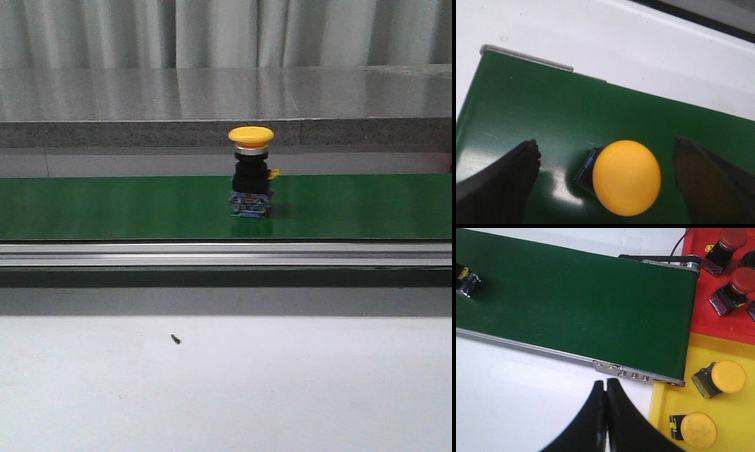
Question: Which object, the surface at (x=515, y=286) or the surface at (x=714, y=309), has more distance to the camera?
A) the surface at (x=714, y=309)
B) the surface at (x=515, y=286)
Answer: A

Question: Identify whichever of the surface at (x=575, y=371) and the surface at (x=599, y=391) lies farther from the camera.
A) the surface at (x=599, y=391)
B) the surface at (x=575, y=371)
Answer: B

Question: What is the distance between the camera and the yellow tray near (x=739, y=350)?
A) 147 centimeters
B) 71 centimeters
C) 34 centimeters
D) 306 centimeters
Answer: C

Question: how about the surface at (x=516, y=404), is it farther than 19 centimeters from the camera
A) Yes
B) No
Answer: A

